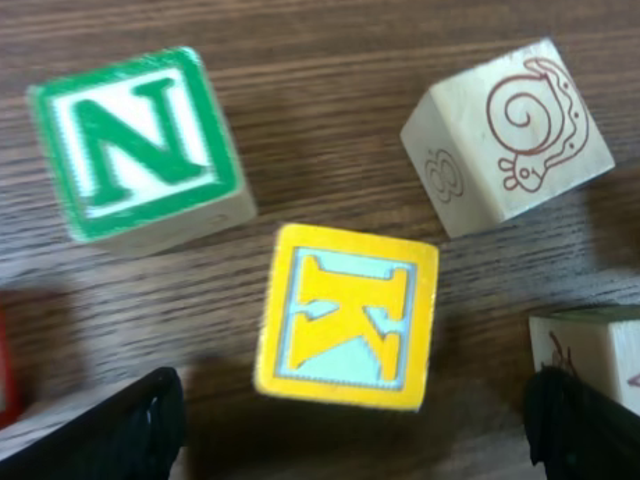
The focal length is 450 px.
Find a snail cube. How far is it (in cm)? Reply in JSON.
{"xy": [508, 132], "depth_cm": 8.9}
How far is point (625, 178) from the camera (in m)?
0.13
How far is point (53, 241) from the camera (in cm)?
10.4
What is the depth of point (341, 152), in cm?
11.6
